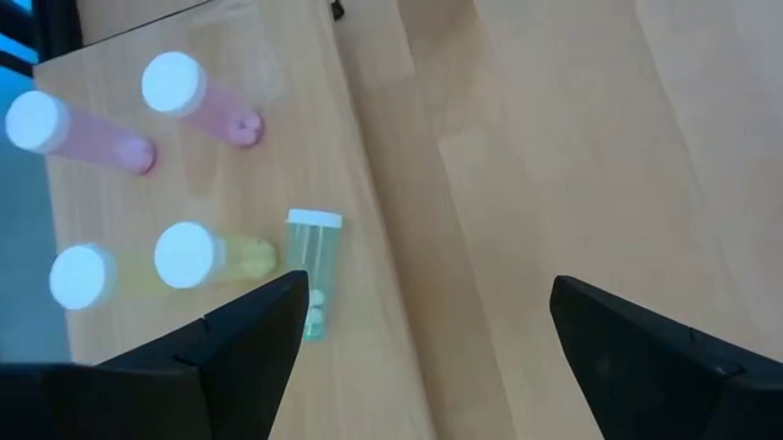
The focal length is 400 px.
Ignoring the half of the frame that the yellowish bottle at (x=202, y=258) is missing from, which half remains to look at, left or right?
left
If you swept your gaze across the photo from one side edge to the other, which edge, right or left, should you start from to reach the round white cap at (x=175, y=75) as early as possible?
left
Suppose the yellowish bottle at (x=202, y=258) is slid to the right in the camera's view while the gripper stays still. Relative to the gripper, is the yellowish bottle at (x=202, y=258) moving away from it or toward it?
toward it
